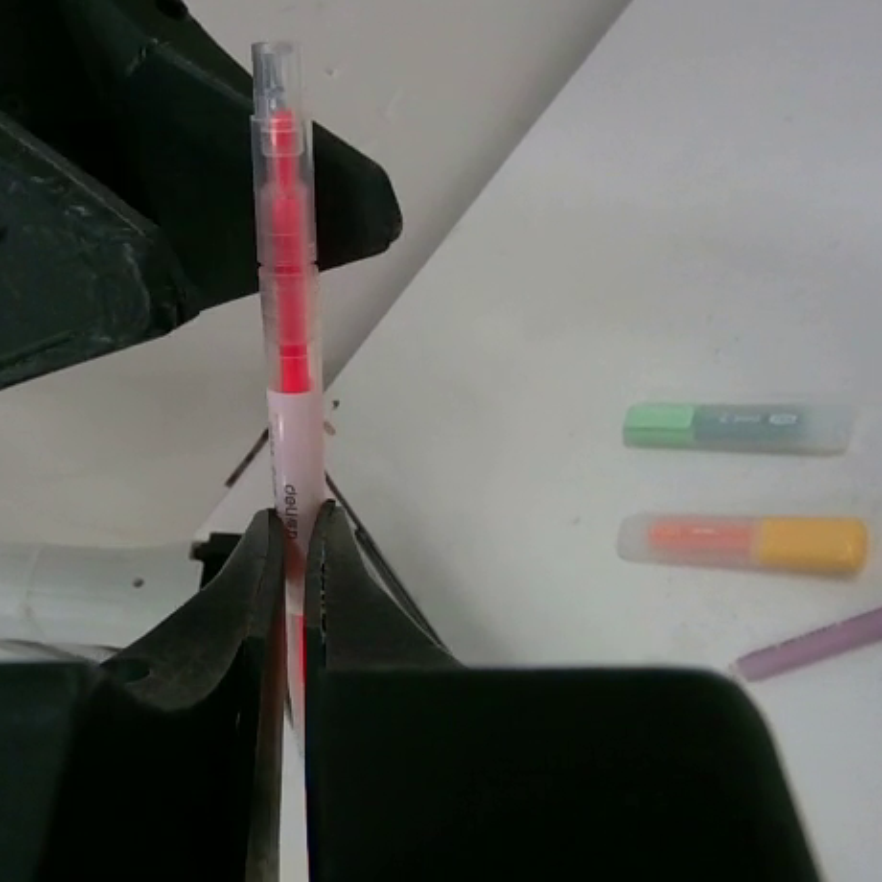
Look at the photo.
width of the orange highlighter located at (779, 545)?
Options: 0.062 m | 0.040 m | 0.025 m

0.025 m

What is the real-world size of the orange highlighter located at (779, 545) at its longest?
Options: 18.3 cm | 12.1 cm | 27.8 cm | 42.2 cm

12.1 cm

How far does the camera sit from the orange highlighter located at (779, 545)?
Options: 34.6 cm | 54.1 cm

34.6 cm

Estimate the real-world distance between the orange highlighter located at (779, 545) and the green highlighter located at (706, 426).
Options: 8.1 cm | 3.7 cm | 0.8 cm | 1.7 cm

8.1 cm

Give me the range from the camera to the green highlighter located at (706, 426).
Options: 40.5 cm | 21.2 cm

40.5 cm

